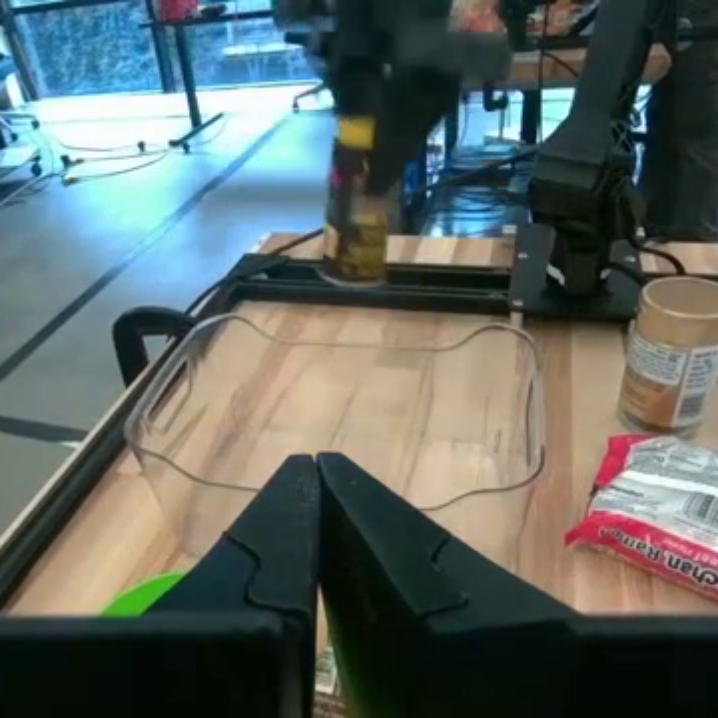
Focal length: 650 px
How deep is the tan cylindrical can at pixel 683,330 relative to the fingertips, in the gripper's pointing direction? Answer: About 32.2 centimeters along the axis.
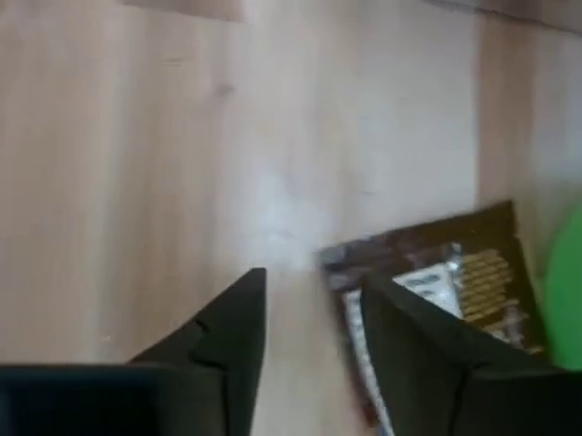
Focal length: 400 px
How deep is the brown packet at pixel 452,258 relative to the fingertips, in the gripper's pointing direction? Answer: About 3.3 centimeters along the axis.
